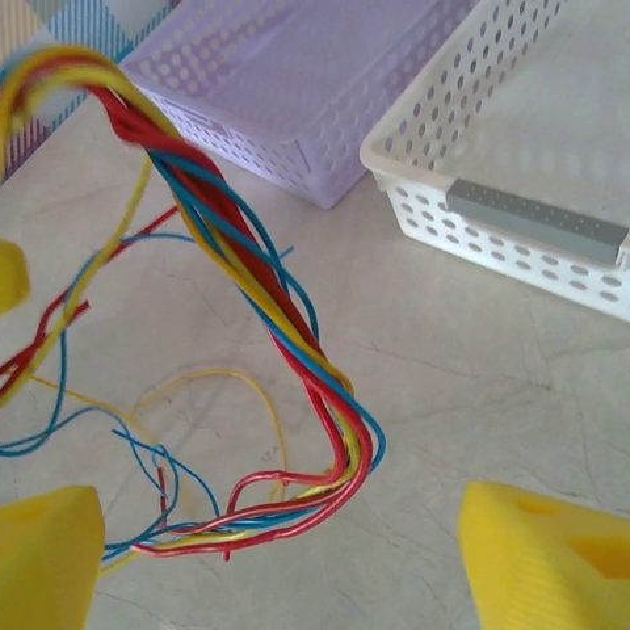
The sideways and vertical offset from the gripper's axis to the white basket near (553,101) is 19.5 centimetres right and 5.0 centimetres up.
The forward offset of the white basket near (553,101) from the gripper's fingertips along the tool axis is 32.1 centimetres.
